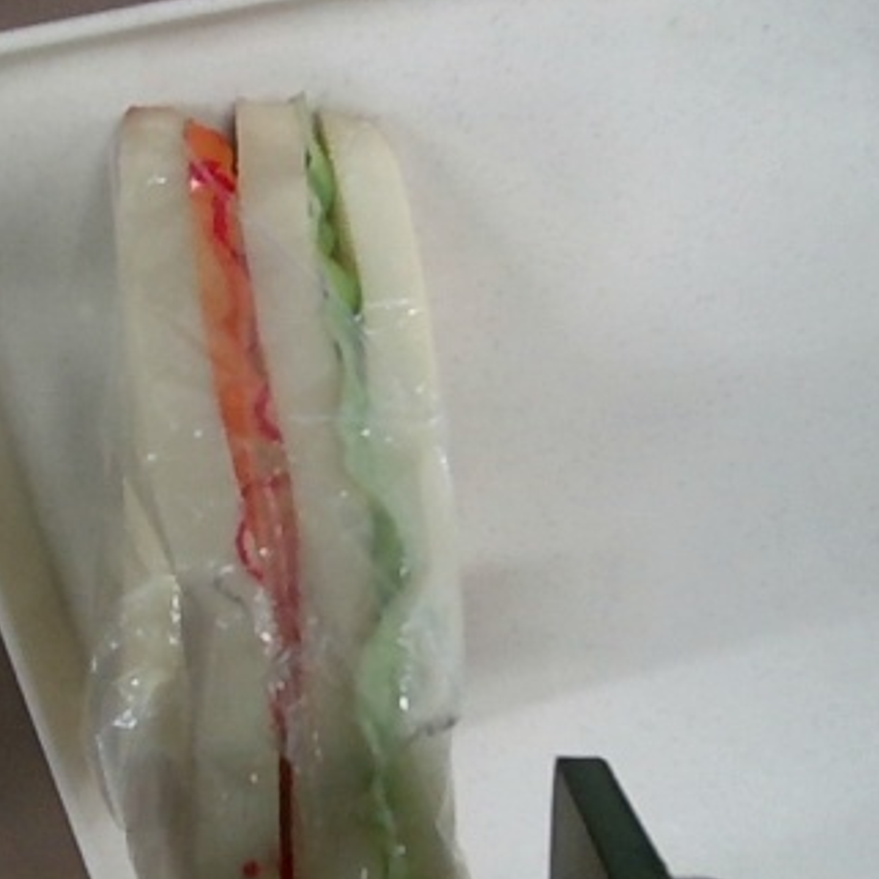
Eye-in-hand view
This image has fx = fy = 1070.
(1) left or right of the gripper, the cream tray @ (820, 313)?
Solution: Right, that's it.
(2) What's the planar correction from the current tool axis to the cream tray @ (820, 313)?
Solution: Move 11.1 cm to the right and 6.7 cm up.
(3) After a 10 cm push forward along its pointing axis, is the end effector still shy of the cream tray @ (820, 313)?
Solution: No
